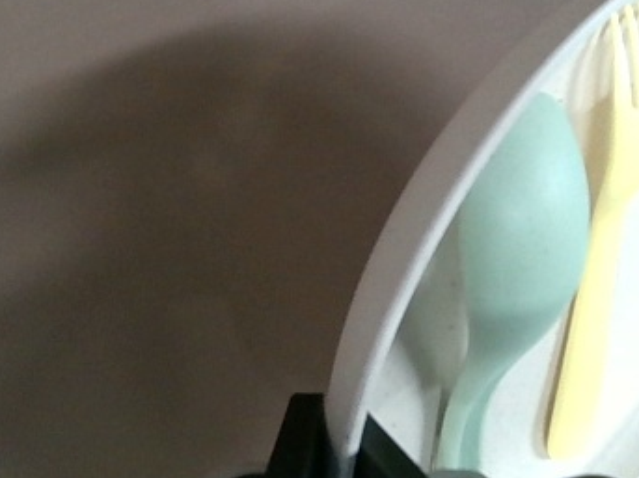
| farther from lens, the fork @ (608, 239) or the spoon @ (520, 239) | fork |
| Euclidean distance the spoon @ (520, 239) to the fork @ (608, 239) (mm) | 56 |
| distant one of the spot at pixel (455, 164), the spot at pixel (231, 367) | spot at pixel (231, 367) |
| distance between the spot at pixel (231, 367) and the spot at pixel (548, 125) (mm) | 155 |
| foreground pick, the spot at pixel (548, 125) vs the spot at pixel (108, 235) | spot at pixel (548, 125) |
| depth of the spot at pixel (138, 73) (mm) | 214 |
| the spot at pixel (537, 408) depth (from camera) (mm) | 227 |
